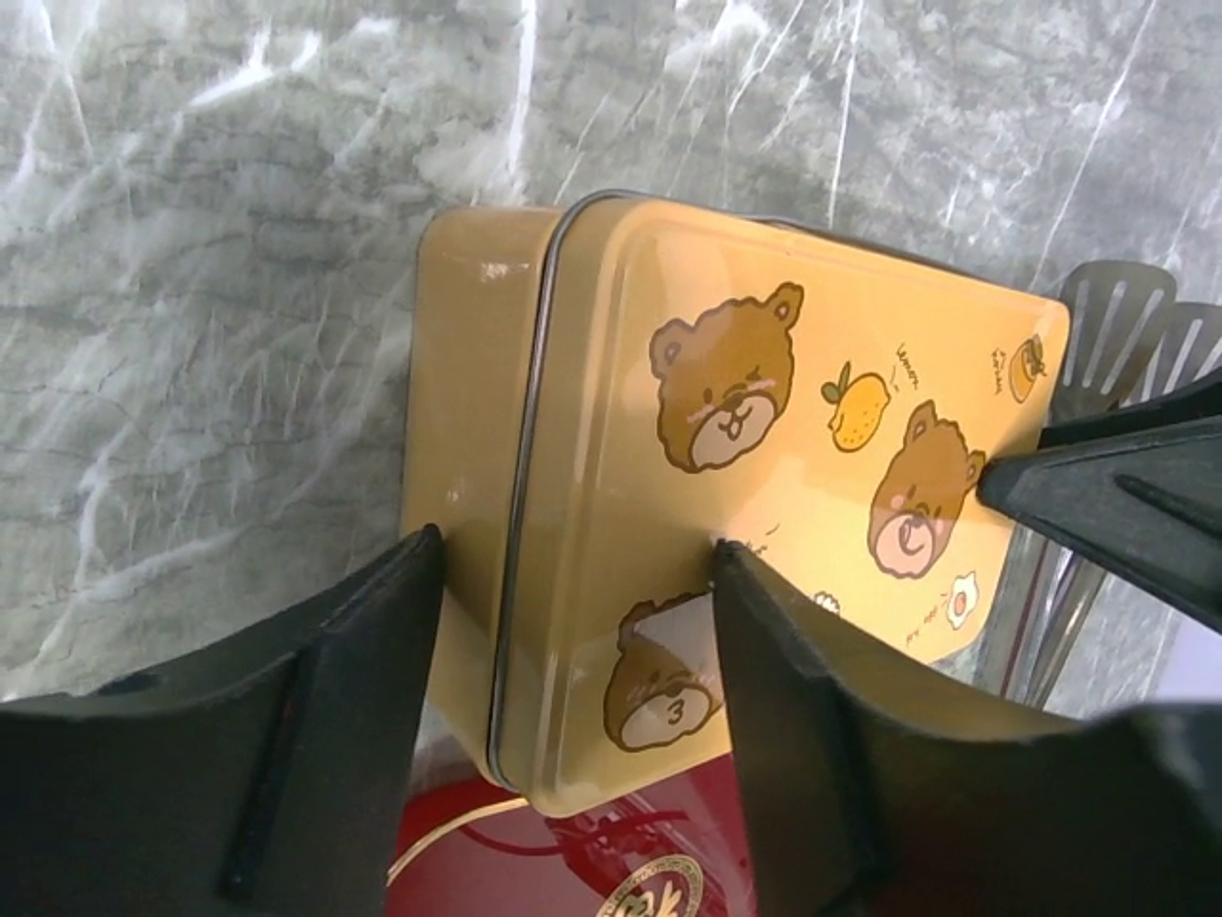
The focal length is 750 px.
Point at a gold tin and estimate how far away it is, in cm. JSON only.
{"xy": [652, 381], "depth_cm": 13.0}
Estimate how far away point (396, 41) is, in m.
0.147
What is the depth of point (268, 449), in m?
0.154
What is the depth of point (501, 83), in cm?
16.1
